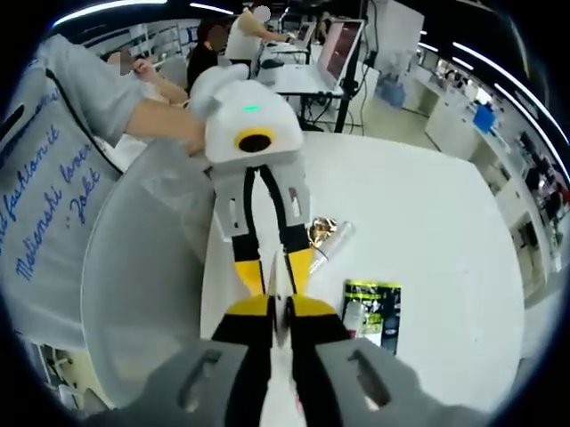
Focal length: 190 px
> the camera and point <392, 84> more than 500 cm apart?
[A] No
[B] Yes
[A]
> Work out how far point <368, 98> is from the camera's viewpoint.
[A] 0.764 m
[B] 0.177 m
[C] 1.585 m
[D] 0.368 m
[C]
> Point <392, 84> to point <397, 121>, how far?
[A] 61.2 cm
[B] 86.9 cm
[B]
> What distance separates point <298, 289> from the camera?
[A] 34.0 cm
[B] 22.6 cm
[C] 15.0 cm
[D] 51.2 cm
[C]
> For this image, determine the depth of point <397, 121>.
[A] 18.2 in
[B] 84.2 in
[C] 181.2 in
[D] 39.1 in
[B]
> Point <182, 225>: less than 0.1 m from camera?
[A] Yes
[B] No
[B]
